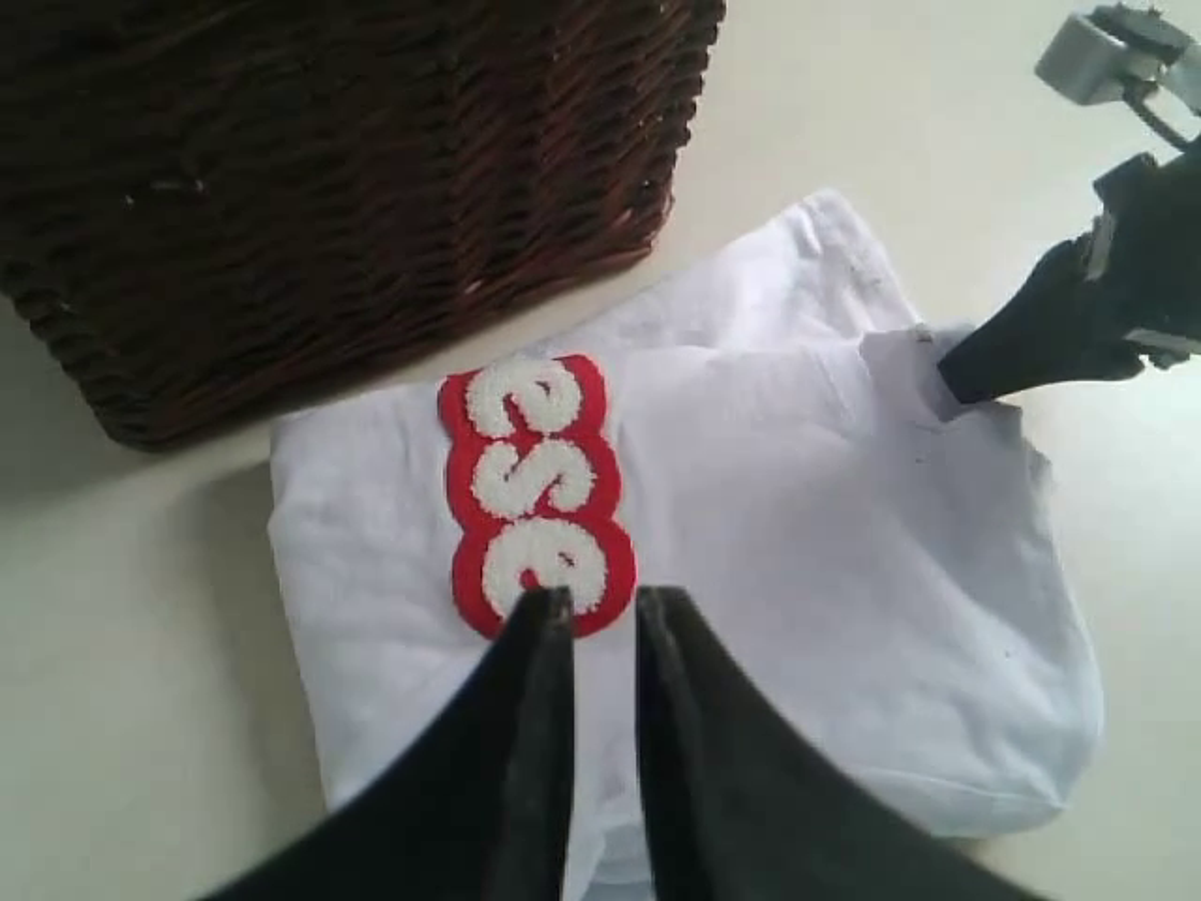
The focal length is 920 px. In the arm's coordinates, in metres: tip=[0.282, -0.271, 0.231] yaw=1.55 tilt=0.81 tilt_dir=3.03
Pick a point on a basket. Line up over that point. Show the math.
Basket: at (269, 198)
Going straight down, the gripper lands at: (534, 786)
Gap right in the image ≈ -0.094 m
Gap up in the image ≈ 0.165 m
Image right, in the arm's axes = (cos(yaw), sin(yaw)) = (cos(1.55), sin(1.55)) = (0.021, 1.000)
Image up, in the arm's axes = (-sin(yaw), cos(yaw)) = (-1.000, 0.021)
Move = gap right × image right + gap up × image up = -0.094 × (0.021, 1.000) + 0.165 × (-1.000, 0.021) = (-0.167, -0.091) m
New position = tip + move = (0.282, -0.271) + (-0.167, -0.091) = (0.115, -0.362) m
Length of the move = √((-0.167)² + (-0.091)²) = 0.190 m
Already lined up (within 0.02 m)? 0.190 ≥ 0.02, so no
